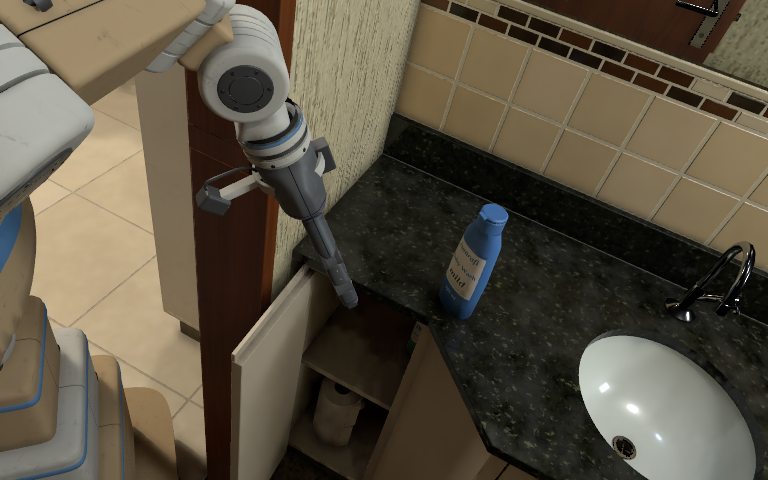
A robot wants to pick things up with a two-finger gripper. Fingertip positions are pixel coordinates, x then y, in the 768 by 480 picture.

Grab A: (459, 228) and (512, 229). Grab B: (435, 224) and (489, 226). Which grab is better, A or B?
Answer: A

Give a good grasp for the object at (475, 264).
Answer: [[466, 223], [507, 240]]

